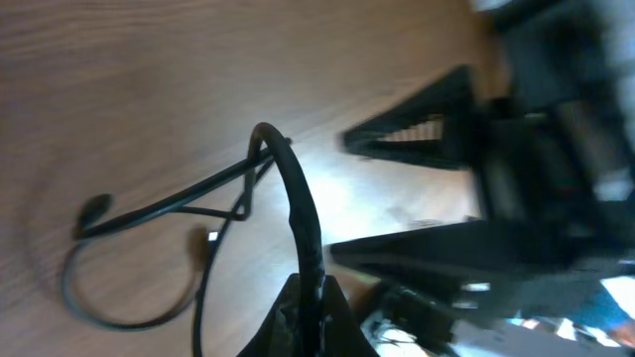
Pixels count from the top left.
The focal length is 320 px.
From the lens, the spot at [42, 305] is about 26.6 centimetres away.
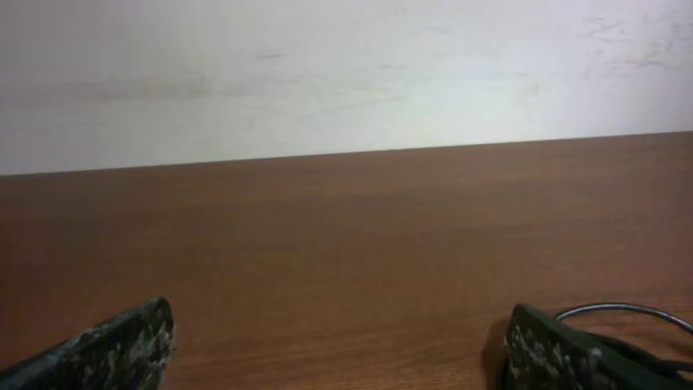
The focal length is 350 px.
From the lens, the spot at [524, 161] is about 58.7 centimetres away.
